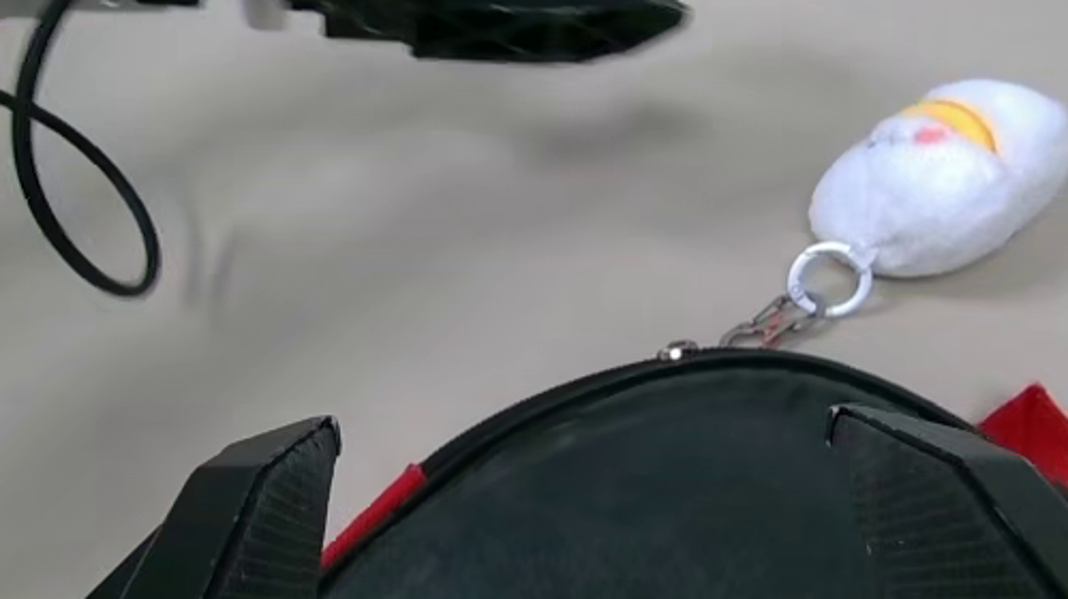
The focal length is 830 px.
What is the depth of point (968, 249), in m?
0.232
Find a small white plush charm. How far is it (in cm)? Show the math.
Pixel: (957, 172)
Opposite edges: (855, 259), (1042, 96)
Size in the image = √((1042 − 855)² + (259 − 96)²) = 248 px
Real size ≈ 6.8 cm
Depth = focal length × real size ÷ size in the image = 830 × 6.8 ÷ 248 = 22.8 cm
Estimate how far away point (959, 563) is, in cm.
7.6
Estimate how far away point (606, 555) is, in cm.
18.5
